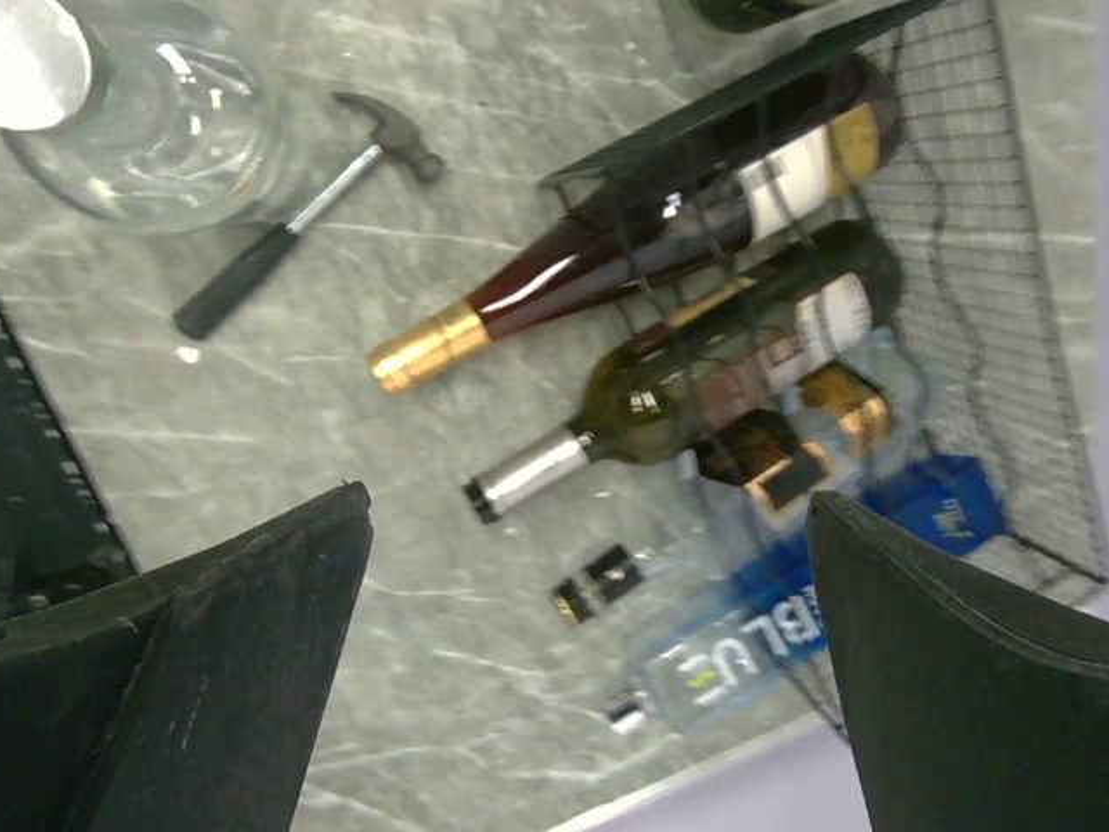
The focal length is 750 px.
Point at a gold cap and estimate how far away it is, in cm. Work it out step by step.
Position in the image: (413, 356)
Edge pixels: (376, 376), (479, 320)
Size in the image = √((479 - 376)² + (376 - 320)²) = 117 px
Physical size ≈ 6.2 cm
Depth = focal length · physical size / size in the image = 750 · 6.2 / 117 = 39.7 cm
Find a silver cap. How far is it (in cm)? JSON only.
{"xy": [4, 47], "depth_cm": 16.7}
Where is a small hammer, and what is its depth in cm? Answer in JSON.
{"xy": [239, 278], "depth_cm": 40.0}
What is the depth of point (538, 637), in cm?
53.0
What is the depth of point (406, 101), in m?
0.411
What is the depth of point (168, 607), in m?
0.086
